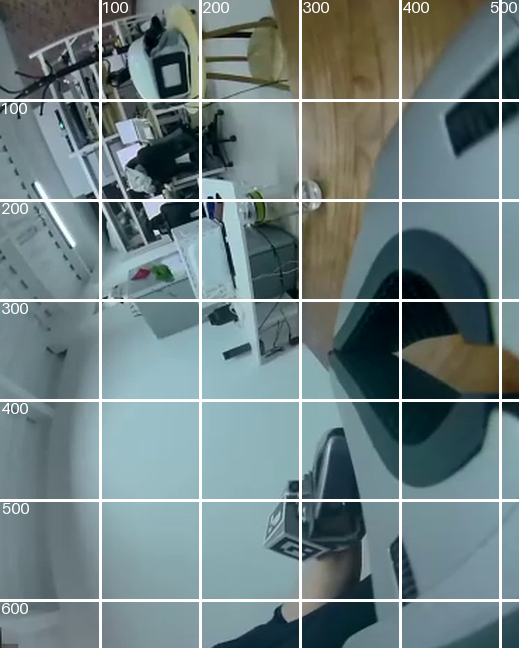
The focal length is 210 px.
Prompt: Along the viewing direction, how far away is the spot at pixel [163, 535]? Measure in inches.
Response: 31.8

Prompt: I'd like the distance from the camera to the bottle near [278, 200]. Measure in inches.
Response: 15.7

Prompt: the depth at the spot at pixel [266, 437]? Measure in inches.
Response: 49.0

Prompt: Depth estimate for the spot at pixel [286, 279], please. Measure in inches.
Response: 78.8

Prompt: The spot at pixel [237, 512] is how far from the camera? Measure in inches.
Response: 36.7

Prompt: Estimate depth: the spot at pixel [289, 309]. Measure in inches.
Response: 70.8

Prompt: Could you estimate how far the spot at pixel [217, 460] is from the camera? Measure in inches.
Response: 45.0

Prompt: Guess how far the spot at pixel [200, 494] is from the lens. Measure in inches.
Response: 39.3

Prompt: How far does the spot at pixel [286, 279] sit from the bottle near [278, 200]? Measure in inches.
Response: 64.1

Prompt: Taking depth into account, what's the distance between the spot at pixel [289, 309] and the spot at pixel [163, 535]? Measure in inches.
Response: 73.1

